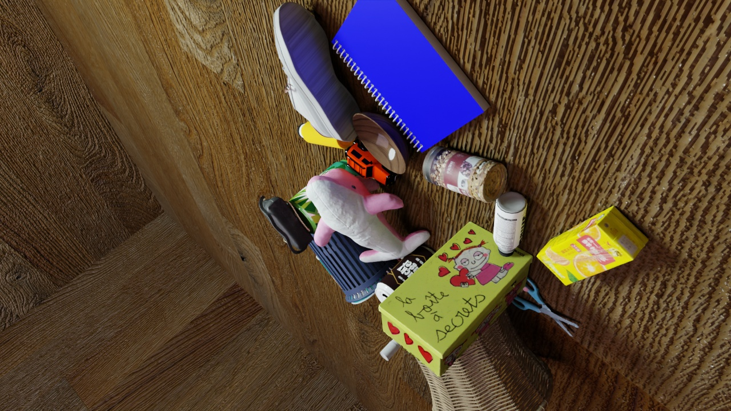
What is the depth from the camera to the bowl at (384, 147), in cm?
82.5
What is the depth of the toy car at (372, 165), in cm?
90.7
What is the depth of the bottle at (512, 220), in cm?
74.4
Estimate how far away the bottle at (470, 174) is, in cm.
72.2
